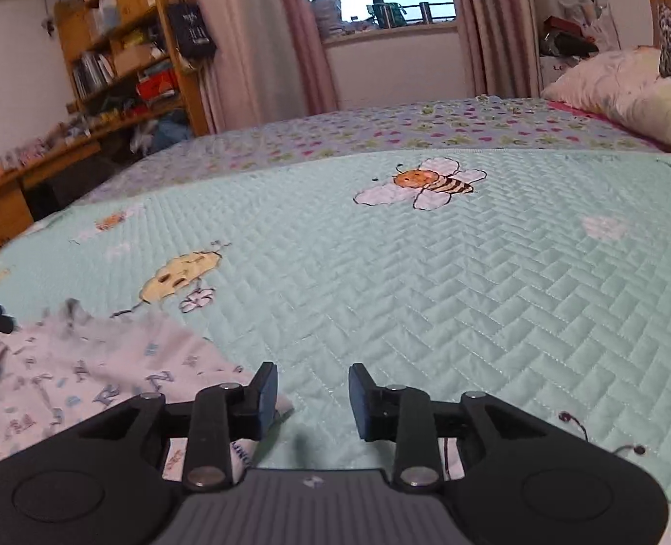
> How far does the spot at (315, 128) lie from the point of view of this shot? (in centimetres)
about 101.2 cm
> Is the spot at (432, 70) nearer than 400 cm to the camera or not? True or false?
true
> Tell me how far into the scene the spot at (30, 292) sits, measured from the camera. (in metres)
about 0.404 m
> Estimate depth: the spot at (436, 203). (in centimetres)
about 37.9 cm
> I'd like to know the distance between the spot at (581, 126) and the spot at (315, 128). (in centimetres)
about 73.4 cm
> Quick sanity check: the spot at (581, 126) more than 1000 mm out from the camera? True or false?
false
